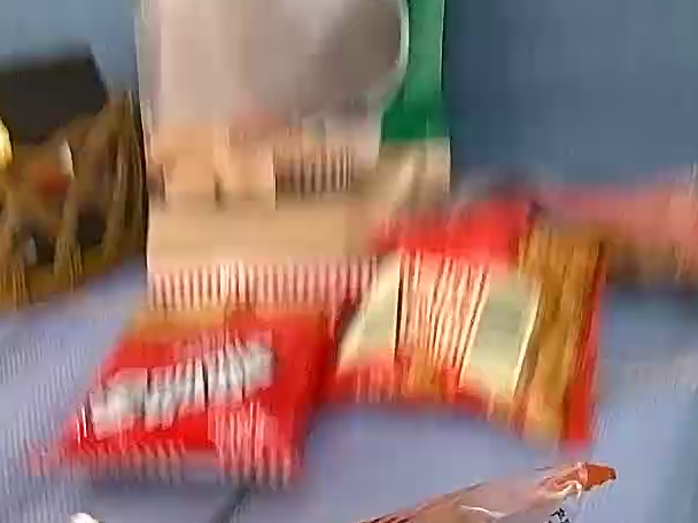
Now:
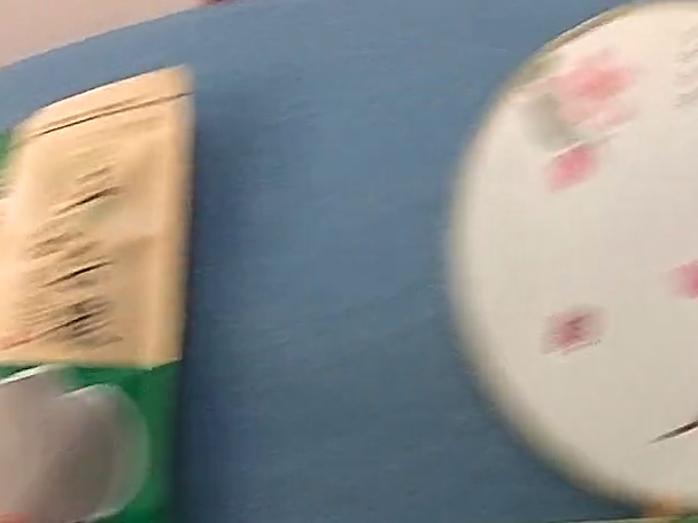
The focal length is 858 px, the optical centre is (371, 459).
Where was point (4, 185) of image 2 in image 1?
out of view
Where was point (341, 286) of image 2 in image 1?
out of view
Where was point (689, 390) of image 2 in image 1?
out of view
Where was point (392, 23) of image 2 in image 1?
out of view
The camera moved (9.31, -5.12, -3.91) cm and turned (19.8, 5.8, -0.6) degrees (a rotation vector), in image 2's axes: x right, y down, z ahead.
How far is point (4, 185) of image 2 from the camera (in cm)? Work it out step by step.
Match in image 1: out of view, so can't triangulate
Depth ≈ 41.9 cm
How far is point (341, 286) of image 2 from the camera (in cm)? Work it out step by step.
Match in image 1: out of view, so can't triangulate
Depth ≈ 39.2 cm
